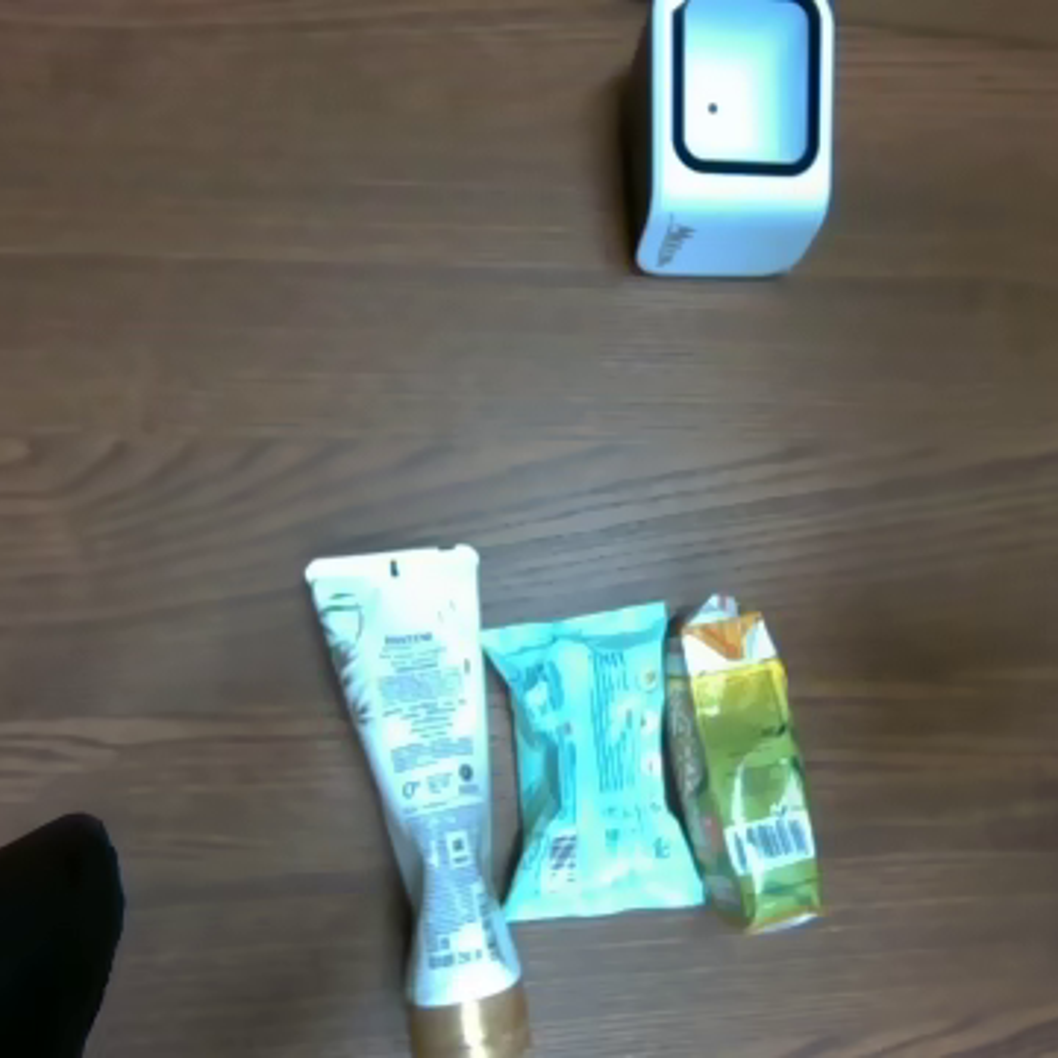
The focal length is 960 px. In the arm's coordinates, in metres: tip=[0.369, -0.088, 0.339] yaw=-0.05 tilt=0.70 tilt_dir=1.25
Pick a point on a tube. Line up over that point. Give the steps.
Tube: at (401, 603)
Spot straight below the gripper: (429, 769)
Error right in the picture: about -0.014 m
Error up in the picture: about 0.068 m
Picture right, in the arm's axes = (cos(yaw), sin(yaw)) = (cos(-0.05), sin(-0.05)) = (0.999, -0.050)
Picture up, in the arm's axes = (-sin(yaw), cos(yaw)) = (0.050, 0.999)
Move = error right * picture right + error up * picture up = -0.014 * (0.999, -0.050) + 0.068 * (0.050, 0.999) = (-0.011, 0.069) m
Goal = tip + move = (0.369, -0.088) + (-0.011, 0.069) = (0.358, -0.019) m
Distance to move = sqrt((-0.011)^2 + 0.069^2) = 0.070 m
Lined up before moving (within 0.02 m)? 0.070 >= 0.02, so no
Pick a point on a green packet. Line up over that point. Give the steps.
Green packet: at (727, 680)
Spot straight below the gripper: (429, 769)
Error right in the picture: about 0.127 m
Error up in the picture: about 0.038 m
Picture right, in the arm's axes = (cos(yaw), sin(yaw)) = (cos(-0.05), sin(-0.05)) = (0.999, -0.050)
Picture up, in the arm's axes = (-sin(yaw), cos(yaw)) = (0.050, 0.999)
Move = error right * picture right + error up * picture up = 0.127 * (0.999, -0.050) + 0.038 * (0.050, 0.999) = (0.129, 0.032) m
Goal = tip + move = (0.369, -0.088) + (0.129, 0.032) = (0.498, -0.056) m
Distance to move = sqrt(0.129^2 + 0.032^2) = 0.133 m
Lined up before moving (within 0.02 m)? 0.133 >= 0.02, so no
